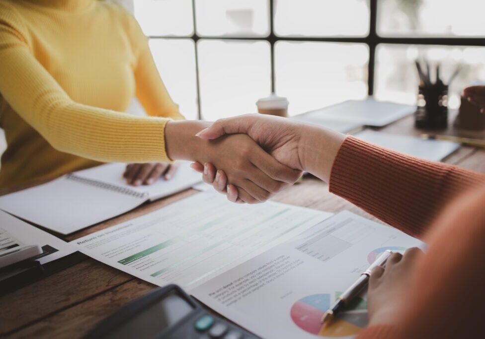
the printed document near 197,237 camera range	697 millimetres.
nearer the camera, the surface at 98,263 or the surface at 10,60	The surface at 98,263.
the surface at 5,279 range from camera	620 millimetres.
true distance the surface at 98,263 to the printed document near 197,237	108 millimetres.
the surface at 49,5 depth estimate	1023 millimetres.
